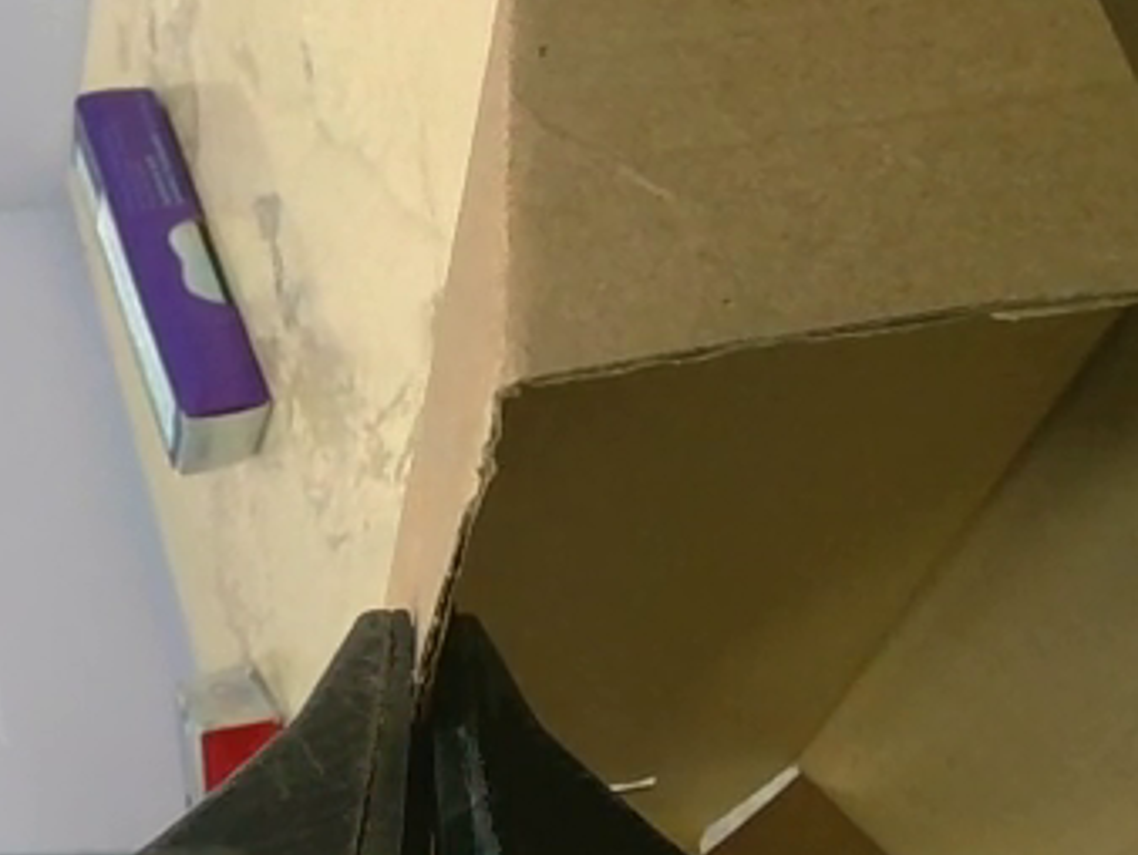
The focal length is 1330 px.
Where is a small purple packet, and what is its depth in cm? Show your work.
Location: (136, 200)
Edges: (115, 294), (213, 258)
Size in pixels = sqrt((213 - 115)^2 + (294 - 258)^2) = 104 px
Actual size: about 4.7 cm
Distance from the camera = focal length * actual size / size in pixels = 1330 * 4.7 / 104 = 60.1 cm
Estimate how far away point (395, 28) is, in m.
0.395
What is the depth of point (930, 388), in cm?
17.2
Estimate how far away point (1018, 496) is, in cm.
19.9
